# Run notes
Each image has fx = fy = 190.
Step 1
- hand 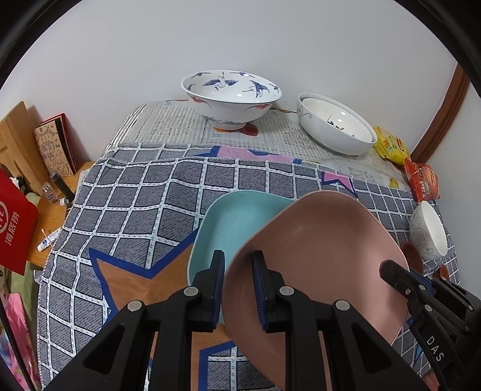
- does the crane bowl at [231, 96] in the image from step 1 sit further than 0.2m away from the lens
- Yep
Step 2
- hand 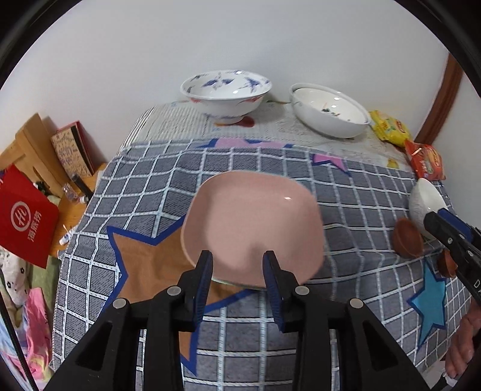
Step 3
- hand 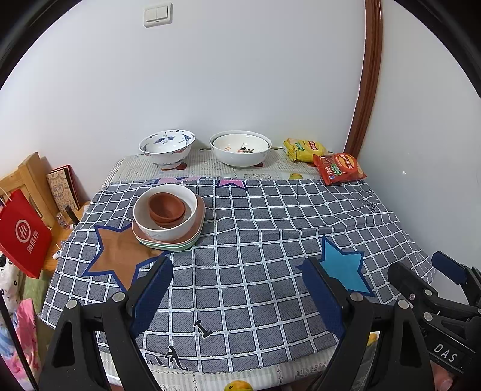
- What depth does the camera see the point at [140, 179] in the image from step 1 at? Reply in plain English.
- The distance from the camera to the point at [140, 179] in the image from step 1 is 0.223m.
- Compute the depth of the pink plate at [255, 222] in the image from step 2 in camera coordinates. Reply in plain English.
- By my estimate, the pink plate at [255, 222] in the image from step 2 is 0.212m from the camera.
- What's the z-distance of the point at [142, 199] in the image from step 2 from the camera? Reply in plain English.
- The point at [142, 199] in the image from step 2 appears at a camera distance of 0.233m.
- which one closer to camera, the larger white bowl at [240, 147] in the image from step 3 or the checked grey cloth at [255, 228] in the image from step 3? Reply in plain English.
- Measured from the camera, the closer of the larger white bowl at [240, 147] in the image from step 3 and the checked grey cloth at [255, 228] in the image from step 3 is the checked grey cloth.
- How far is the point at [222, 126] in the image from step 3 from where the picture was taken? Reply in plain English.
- Looking through the camera, the point at [222, 126] in the image from step 3 is about 0.616m away.
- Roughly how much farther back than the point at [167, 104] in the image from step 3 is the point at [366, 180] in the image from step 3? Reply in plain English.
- The additional distance from the camera to the point at [366, 180] in the image from step 3, beyond the point at [167, 104] in the image from step 3, is 0.153m.
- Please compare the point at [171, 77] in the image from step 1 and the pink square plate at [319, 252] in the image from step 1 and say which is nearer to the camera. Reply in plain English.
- Between the pink square plate at [319, 252] in the image from step 1 and the point at [171, 77] in the image from step 1, the nearer to the camera turns out to be the pink square plate at [319, 252] in the image from step 1.
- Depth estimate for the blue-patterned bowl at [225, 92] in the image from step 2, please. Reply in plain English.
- The z-distance from the camera to the blue-patterned bowl at [225, 92] in the image from step 2 is 0.377m.
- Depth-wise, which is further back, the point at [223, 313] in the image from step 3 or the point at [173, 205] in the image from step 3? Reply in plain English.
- Of the point at [223, 313] in the image from step 3 and the point at [173, 205] in the image from step 3, the camera is farther from the point at [173, 205] in the image from step 3.
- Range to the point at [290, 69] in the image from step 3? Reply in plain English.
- Looking through the camera, the point at [290, 69] in the image from step 3 is about 0.497m away.
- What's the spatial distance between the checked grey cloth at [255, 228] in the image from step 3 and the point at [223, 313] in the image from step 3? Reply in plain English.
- Straight-line distance, the checked grey cloth at [255, 228] in the image from step 3 to the point at [223, 313] in the image from step 3: 0.181m.
